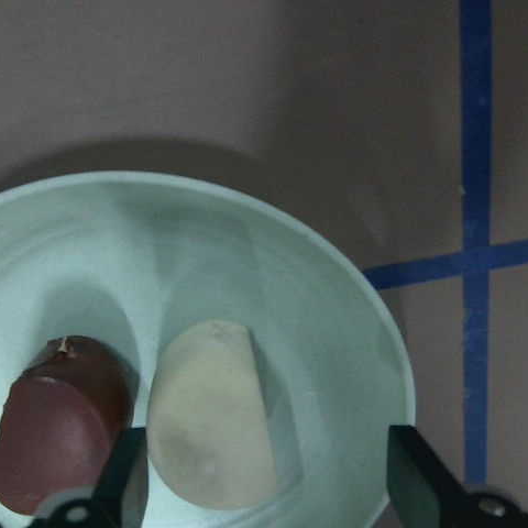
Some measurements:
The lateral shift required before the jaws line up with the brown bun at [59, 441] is 6.6 centimeters to the left.
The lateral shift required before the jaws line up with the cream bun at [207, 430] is 1.9 centimeters to the left.
